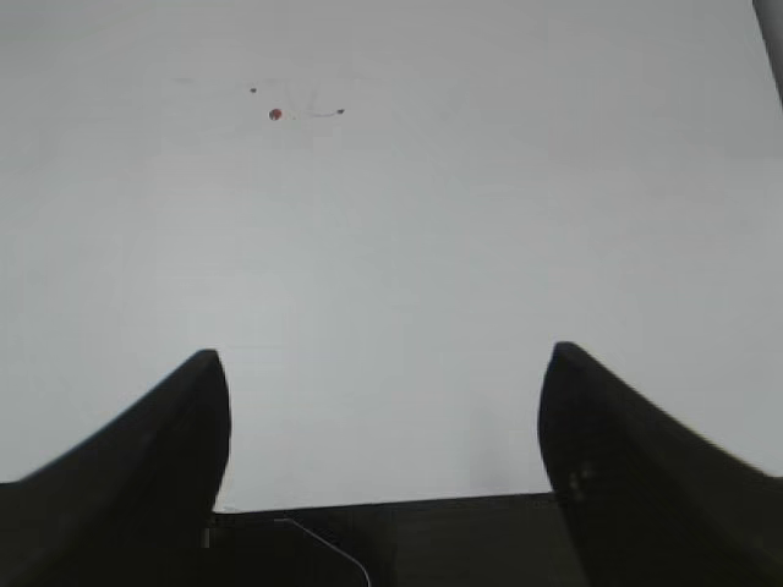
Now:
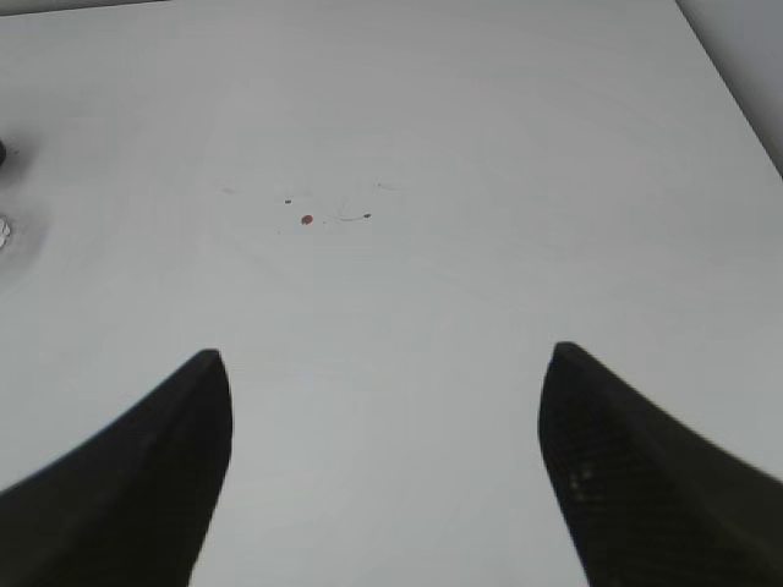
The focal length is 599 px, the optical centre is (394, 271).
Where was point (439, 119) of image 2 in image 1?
out of view
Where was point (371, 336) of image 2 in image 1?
[347, 252]
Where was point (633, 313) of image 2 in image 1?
[596, 230]
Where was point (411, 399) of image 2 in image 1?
[386, 315]
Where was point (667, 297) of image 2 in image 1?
[631, 213]
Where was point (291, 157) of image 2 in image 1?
[253, 30]
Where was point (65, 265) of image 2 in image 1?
[24, 164]
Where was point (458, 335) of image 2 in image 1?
[430, 251]
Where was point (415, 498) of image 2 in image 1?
[389, 405]
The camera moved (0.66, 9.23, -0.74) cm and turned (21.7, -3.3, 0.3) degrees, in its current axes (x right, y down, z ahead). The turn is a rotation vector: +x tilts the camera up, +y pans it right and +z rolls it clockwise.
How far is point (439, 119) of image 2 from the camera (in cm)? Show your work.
Match in image 1: out of view, so can't triangulate
Estimated depth ≈ 49.9 cm
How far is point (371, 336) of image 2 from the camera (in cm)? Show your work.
Match in image 1: (347, 252)
Lens distortion: small
Corrected for the turn = (347, 252) rotated by (-21.7, 3.3, -0.3) degrees = (381, 488)
Disparity in y = 488 − 336 = 152 px
Pixels from centre = 488 − 271 = 217 px
Depth = (focal length × move down − pixels from centre × move ahead) ÷ disparity = (599 × 9.23 − 217 × (-0.74)) ÷ 152 = (5528.77 − (-160.58)) ÷ 152 = 5689.35 ÷ 152 = 37.4 cm
